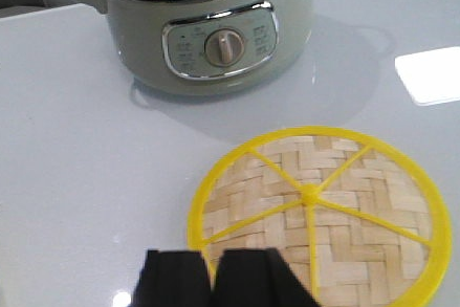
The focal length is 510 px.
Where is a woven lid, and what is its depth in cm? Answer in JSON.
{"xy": [351, 213], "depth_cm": 42.1}
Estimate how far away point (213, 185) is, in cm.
48.7
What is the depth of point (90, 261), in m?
0.47
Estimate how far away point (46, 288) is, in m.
0.46
